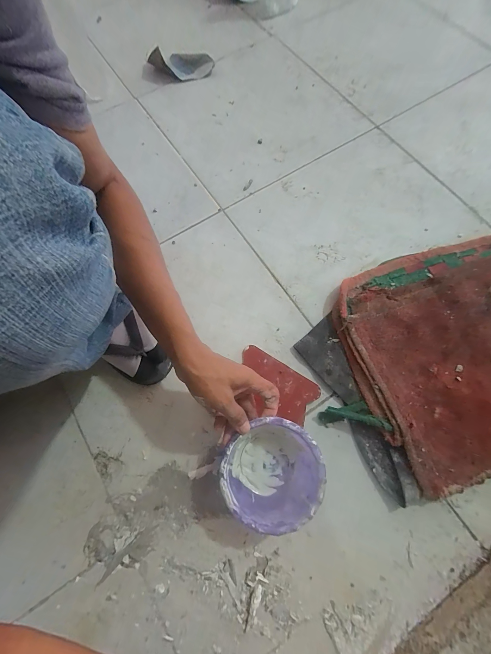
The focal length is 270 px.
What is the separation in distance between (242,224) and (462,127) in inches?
20.83

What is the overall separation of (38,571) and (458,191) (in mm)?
945

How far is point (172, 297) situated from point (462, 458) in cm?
45.0

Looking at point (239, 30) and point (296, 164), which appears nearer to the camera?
point (296, 164)

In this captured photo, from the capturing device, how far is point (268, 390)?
357 millimetres

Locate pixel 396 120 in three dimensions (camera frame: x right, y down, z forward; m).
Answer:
(0.328, -0.450, 0.590)

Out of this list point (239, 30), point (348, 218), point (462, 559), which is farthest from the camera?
point (239, 30)

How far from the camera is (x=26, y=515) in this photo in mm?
390

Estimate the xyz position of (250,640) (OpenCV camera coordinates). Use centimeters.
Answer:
(0.6, 39.7, 34.2)

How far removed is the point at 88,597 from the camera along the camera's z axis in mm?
360

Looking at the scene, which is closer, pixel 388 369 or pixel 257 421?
pixel 257 421

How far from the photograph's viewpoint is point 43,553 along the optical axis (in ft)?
1.24

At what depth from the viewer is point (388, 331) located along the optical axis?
43.3 cm

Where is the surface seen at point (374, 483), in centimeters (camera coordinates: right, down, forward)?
(18.6, 22.5, 38.8)

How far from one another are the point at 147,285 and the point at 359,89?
69.8 centimetres

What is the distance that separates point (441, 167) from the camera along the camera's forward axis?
0.55 m

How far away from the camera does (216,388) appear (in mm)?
313

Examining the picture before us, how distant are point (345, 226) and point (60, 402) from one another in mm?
591

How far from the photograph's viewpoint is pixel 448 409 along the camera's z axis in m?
0.40

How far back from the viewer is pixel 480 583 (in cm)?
33.4

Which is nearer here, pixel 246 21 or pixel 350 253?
pixel 350 253

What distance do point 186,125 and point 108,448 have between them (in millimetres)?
675

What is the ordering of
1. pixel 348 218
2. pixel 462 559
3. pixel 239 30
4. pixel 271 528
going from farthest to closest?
pixel 239 30, pixel 348 218, pixel 462 559, pixel 271 528
